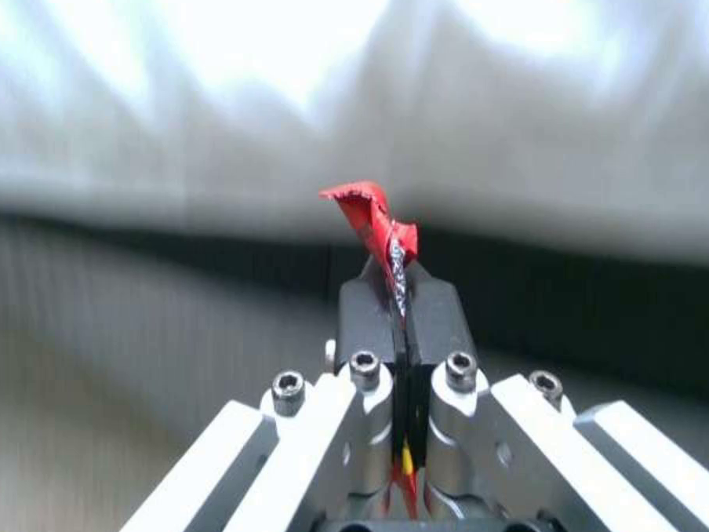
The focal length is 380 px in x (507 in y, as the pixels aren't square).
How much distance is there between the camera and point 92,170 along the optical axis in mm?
290

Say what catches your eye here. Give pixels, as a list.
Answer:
- red wrapper scrap (376,220)

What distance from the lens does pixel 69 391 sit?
530 mm

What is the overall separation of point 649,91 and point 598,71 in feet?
0.097

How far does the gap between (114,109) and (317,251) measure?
0.524 feet

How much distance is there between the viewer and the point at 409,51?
0.218 meters

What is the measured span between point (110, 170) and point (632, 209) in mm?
358

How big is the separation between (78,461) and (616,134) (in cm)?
59.0

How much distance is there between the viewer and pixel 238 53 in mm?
234

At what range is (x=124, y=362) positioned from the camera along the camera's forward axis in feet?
1.554

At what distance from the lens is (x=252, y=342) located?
1.170 feet

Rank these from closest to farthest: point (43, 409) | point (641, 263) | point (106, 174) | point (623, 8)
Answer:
point (623, 8) → point (641, 263) → point (106, 174) → point (43, 409)

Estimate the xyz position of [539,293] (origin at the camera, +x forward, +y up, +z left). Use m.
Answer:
(0.259, -0.014, -0.125)

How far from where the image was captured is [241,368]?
373 millimetres

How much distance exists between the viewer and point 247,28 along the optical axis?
229 mm

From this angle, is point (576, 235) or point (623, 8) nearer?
point (623, 8)

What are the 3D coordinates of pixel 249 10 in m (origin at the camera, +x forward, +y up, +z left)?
(0.226, 0.114, 0.062)

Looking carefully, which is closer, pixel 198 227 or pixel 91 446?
pixel 198 227
